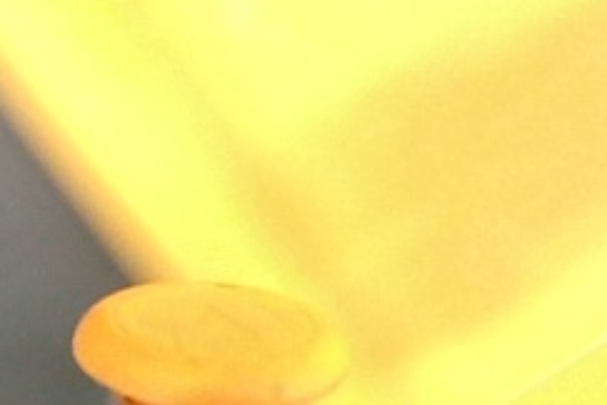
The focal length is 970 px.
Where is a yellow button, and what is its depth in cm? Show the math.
Position in the image: (213, 363)
Opposite edges: (78, 361), (343, 361)
Size in pixels = 343 - 78 = 265 px
Physical size ≈ 3.6 cm
Distance from the camera = focal length * physical size / size in pixels = 970 * 3.6 / 265 = 13.2 cm
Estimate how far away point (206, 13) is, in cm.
24.3
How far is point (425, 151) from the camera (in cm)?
26.2
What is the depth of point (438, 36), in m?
0.25
